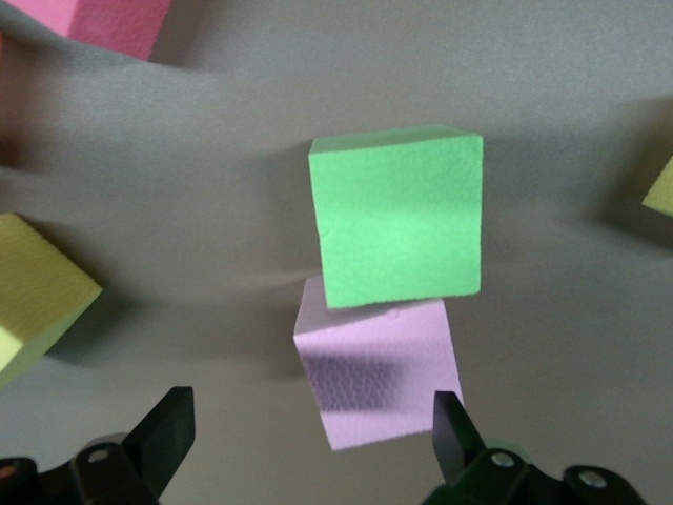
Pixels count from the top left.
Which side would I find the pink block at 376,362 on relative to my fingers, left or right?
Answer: It's right for the pink block at 376,362.
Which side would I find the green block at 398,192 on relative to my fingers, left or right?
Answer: It's right for the green block at 398,192.
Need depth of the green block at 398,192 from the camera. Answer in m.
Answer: Maybe 0.15 meters.
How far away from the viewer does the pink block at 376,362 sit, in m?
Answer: About 0.16 meters from the camera.
